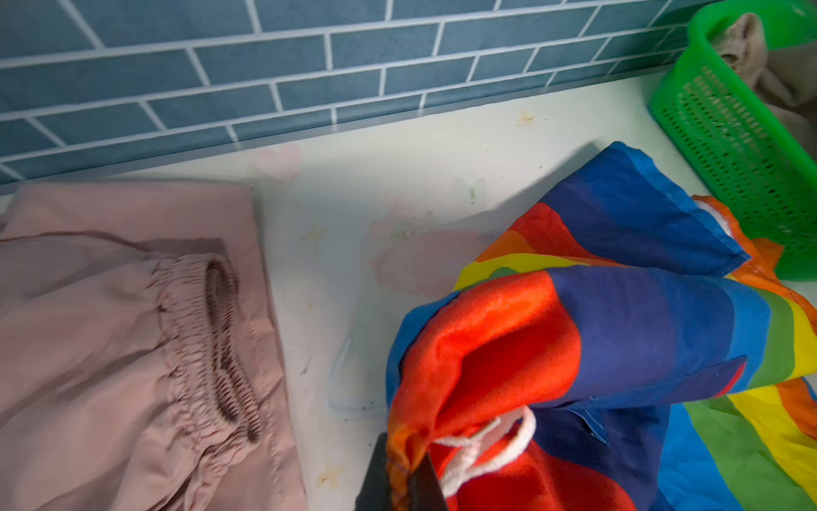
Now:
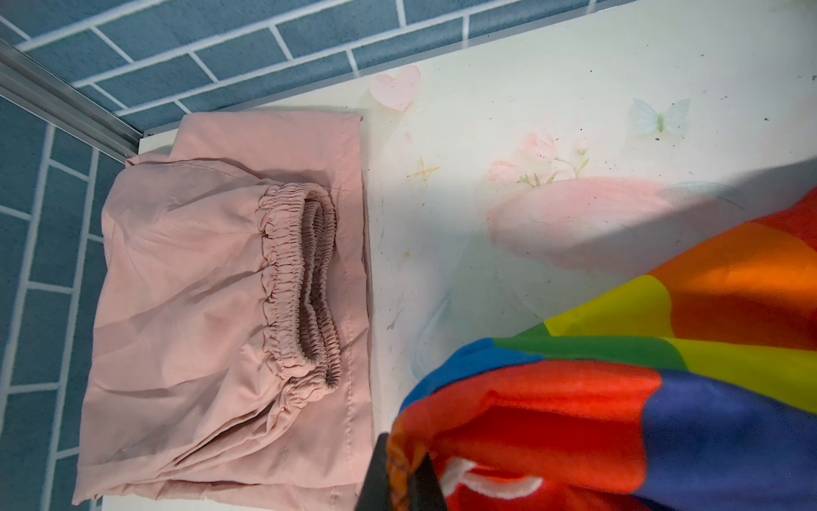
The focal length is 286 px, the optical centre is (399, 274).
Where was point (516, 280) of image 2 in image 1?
[400, 311]
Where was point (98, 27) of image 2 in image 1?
out of view
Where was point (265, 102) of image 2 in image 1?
[131, 168]
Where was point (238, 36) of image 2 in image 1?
[98, 107]
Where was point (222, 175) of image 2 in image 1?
[92, 251]
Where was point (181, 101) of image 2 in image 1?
[8, 164]
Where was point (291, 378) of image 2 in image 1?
[209, 448]
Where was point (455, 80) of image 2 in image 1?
[332, 157]
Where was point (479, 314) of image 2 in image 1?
[377, 343]
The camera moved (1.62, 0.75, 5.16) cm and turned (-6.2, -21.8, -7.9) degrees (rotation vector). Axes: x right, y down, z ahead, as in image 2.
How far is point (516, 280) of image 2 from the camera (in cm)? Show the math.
Match in image 1: (400, 311)
Lens distortion: small
With the camera's turn undone = (400, 311) rotated by (6.2, 21.8, 7.9) degrees = (510, 289)
Disparity in y = 289 − 280 = 9 px, too small to triangulate
Depth ≈ 23.2 cm
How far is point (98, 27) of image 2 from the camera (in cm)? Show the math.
Match in image 1: out of view, so can't triangulate
Depth ≈ 26.3 cm
